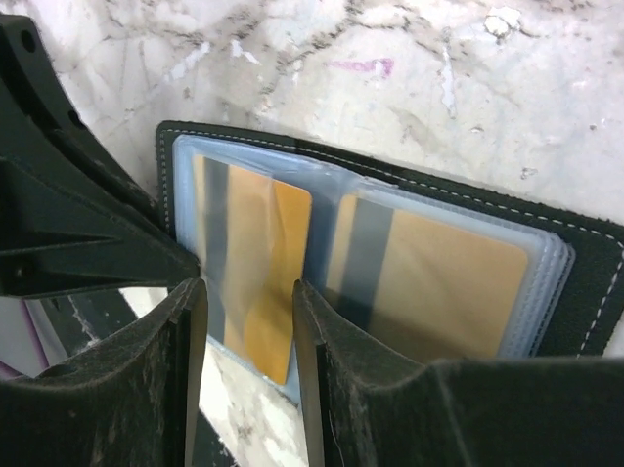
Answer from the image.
By how much, and which way, is the card holder @ (588, 254) off to the side of the gripper, in mm?

right: 79 mm

